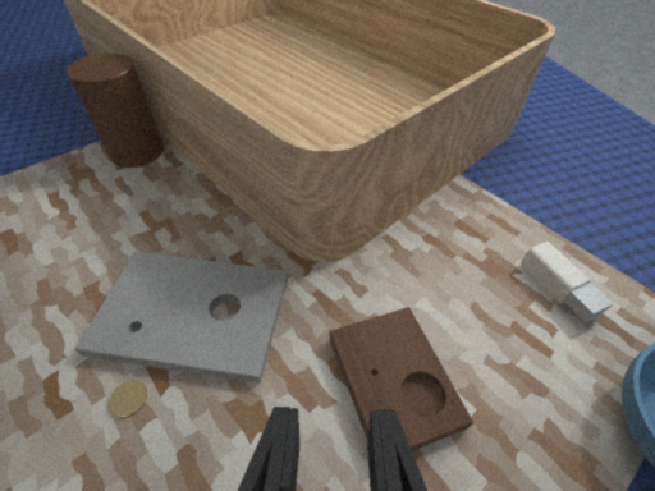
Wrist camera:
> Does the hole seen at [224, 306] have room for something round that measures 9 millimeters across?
yes
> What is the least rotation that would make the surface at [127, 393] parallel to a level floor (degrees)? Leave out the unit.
0
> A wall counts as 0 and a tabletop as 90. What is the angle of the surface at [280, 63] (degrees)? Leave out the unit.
90
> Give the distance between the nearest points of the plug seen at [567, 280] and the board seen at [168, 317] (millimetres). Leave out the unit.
166
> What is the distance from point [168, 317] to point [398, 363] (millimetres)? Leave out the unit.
140
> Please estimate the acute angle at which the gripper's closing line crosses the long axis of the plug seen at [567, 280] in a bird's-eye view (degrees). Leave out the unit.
64
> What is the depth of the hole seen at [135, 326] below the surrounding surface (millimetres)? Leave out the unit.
6
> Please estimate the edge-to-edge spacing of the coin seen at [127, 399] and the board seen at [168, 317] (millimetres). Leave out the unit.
10
